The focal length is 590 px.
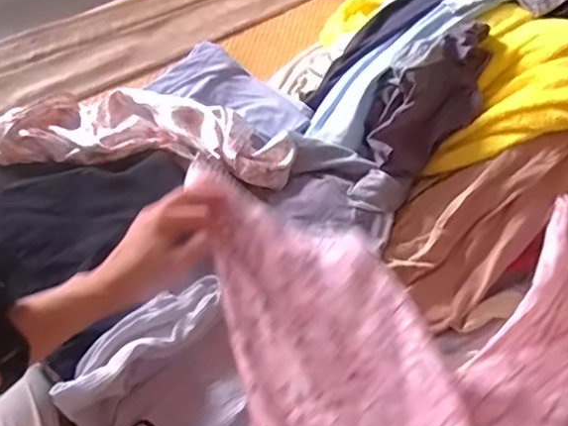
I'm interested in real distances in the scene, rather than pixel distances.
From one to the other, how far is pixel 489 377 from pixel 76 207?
1.633 ft

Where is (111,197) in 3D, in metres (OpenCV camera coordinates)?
(-0.215, -0.019, 0.713)

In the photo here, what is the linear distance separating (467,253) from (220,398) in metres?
0.330

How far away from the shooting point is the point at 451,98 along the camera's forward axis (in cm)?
73.7

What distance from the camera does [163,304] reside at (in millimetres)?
628

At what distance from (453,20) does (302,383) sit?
1.697 ft

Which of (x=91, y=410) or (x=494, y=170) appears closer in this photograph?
(x=91, y=410)

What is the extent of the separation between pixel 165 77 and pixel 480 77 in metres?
0.453

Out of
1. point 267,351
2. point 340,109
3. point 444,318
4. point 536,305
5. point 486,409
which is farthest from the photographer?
point 340,109

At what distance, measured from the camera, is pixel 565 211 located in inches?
26.43

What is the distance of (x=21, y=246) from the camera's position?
0.664 meters

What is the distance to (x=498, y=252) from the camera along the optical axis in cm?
70.2

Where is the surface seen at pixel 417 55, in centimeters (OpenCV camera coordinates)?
(16.0, -19.1, 72.5)

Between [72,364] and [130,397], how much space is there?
68 millimetres

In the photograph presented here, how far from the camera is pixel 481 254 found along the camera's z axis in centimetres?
70.4

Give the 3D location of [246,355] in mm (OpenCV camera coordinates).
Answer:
(-30, 109, 453)

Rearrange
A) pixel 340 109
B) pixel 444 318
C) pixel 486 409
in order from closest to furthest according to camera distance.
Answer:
pixel 486 409
pixel 444 318
pixel 340 109

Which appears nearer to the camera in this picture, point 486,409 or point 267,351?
point 267,351

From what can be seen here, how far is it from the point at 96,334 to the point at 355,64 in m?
0.479

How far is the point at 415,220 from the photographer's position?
2.383 ft

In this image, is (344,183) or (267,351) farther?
(344,183)

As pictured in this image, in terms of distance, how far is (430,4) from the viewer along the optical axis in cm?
79.8

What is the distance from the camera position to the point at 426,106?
2.406 feet
